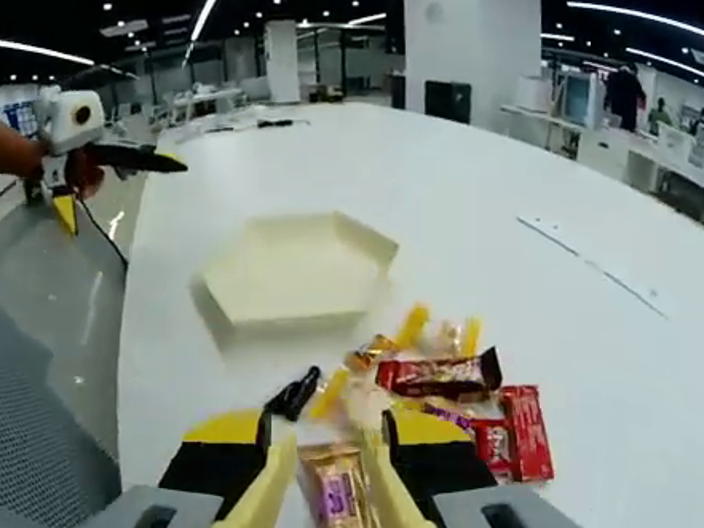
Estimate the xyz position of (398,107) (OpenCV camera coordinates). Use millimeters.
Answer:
(552, -1789, 3561)

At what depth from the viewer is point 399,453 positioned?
0.262ft

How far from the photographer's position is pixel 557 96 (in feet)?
6.555

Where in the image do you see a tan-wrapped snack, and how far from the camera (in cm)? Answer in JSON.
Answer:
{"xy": [339, 506], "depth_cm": 15.2}

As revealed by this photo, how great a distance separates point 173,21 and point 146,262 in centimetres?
665.0

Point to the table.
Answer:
(655,399)

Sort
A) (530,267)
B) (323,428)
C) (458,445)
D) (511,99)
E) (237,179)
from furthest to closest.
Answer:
1. (511,99)
2. (237,179)
3. (530,267)
4. (323,428)
5. (458,445)

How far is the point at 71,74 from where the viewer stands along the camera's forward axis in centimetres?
396.5

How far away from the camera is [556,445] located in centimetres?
19.0

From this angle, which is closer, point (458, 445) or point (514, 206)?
point (458, 445)

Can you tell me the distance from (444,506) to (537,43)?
3.802 metres

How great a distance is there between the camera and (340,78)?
5625 millimetres

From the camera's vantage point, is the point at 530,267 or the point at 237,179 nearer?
the point at 530,267

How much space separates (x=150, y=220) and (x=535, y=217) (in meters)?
0.671

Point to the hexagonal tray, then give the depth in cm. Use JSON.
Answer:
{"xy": [296, 267], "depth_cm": 38.3}

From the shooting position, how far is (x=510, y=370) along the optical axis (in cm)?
25.7

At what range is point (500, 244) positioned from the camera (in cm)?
43.7

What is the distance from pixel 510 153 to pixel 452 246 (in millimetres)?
644

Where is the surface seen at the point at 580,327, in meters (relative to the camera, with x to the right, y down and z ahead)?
(0.242, 0.066, 0.293)

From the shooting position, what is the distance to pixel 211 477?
6.3 centimetres
